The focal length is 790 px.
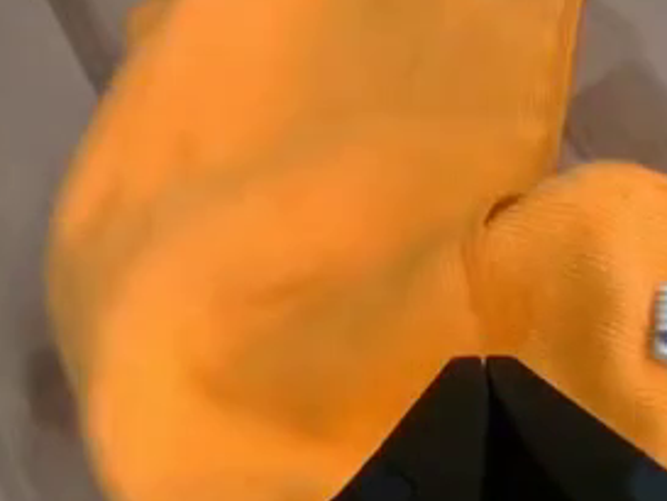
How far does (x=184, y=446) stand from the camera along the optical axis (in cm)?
24.6

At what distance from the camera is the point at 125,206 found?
0.953 feet

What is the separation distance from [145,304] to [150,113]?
0.260 feet

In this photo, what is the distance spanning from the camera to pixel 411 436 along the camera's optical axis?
0.08m

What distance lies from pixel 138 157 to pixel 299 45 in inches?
2.88

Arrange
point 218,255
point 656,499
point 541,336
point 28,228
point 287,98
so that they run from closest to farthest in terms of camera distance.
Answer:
point 656,499
point 541,336
point 218,255
point 287,98
point 28,228

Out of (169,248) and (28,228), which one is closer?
(169,248)

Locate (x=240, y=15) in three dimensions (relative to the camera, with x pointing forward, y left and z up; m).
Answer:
(0.312, 0.035, 0.091)

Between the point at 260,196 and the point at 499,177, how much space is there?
0.266 ft

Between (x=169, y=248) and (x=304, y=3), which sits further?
(x=304, y=3)

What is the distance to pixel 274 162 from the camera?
0.28m

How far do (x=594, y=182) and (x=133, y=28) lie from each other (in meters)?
0.21

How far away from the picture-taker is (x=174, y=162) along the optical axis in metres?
0.29

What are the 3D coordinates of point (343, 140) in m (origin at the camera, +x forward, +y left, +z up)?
(0.278, -0.004, 0.038)

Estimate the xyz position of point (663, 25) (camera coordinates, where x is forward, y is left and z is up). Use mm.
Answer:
(261, -113, 77)

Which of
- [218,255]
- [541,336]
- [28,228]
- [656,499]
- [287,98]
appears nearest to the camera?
[656,499]

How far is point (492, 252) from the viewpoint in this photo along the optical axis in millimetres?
238

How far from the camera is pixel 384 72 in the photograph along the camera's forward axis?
0.29m

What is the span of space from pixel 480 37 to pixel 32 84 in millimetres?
195

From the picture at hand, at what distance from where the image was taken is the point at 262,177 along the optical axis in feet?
0.92

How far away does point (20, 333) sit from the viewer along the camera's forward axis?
1.009 feet

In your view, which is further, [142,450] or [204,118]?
[204,118]

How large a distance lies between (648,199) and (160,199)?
16.5 cm
